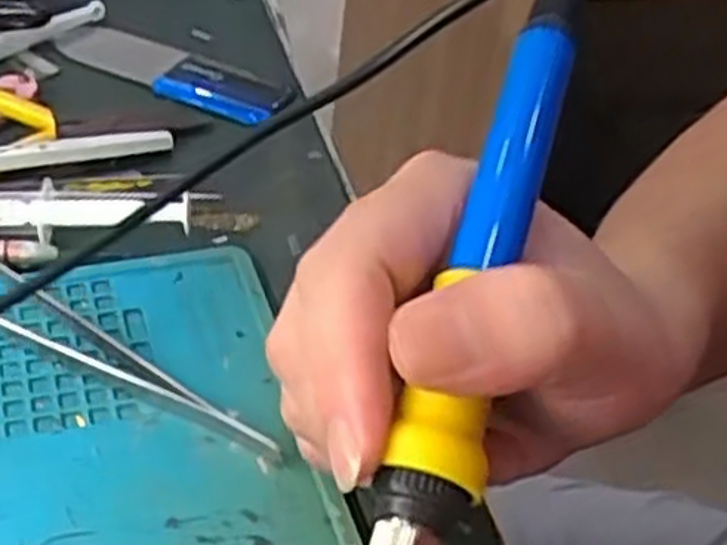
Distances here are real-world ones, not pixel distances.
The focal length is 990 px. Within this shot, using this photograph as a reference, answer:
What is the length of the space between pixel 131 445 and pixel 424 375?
0.364 feet

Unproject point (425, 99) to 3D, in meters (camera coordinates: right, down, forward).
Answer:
(0.059, -0.177, 1.091)

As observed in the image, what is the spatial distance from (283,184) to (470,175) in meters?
0.149

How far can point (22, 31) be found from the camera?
417 millimetres

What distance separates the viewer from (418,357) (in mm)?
189

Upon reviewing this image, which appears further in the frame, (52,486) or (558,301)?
(52,486)

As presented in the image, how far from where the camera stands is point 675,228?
0.346 m

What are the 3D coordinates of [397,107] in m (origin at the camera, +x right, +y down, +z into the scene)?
(0.032, -0.182, 1.162)

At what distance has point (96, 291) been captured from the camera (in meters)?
0.313

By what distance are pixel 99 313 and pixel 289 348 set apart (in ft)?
0.368

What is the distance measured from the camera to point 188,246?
331mm

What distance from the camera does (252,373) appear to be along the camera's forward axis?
291 mm

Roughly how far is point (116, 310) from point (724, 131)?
0.847 feet

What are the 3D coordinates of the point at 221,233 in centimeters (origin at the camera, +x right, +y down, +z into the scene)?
(-4.9, -1.4, 34.2)

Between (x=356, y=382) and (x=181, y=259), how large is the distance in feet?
0.477

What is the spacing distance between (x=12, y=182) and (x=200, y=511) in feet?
0.523

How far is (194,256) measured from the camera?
0.328m

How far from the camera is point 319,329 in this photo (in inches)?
8.07

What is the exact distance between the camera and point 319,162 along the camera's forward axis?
0.383 meters
